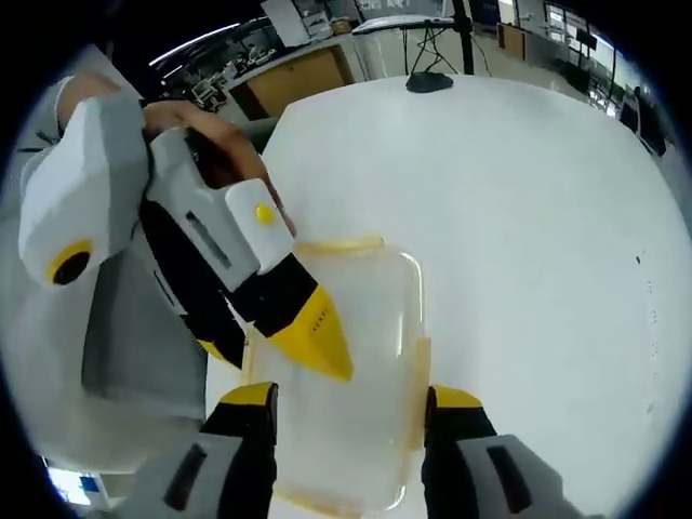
the spot at pixel <355, 292> distance to camera: 211 mm.
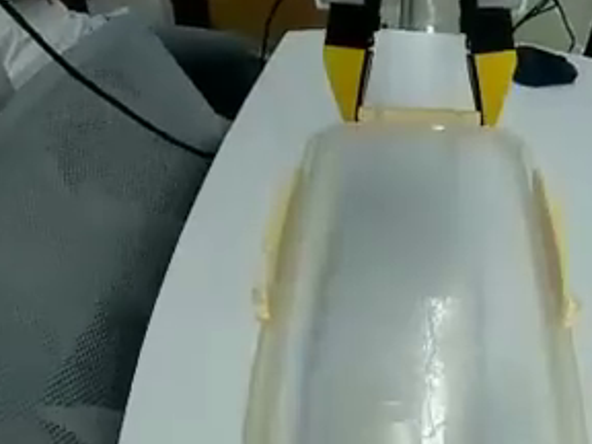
the spot at pixel <578, 77> distance to camera: 463 mm.
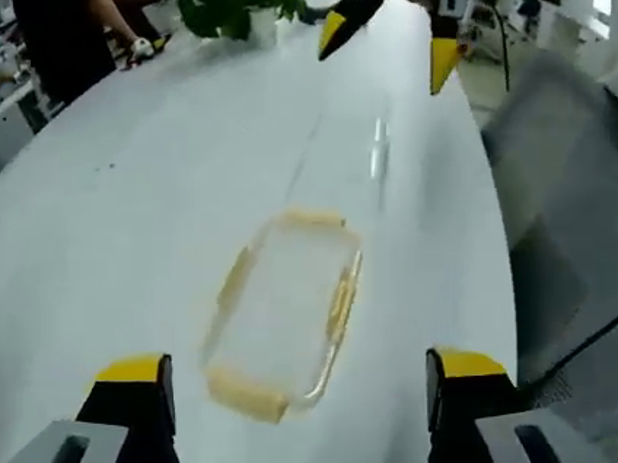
the white table at <118, 211> distance to camera: 377 mm.
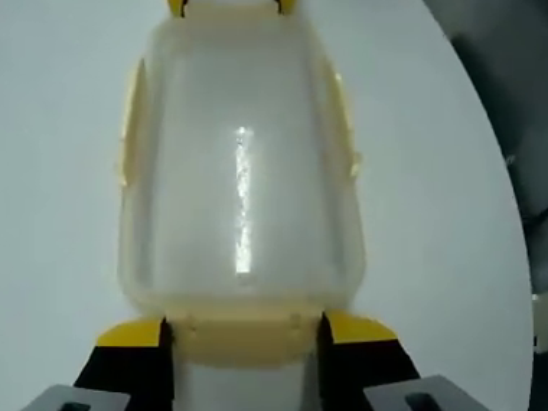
the spot at pixel <336, 93> distance to camera: 174 mm.
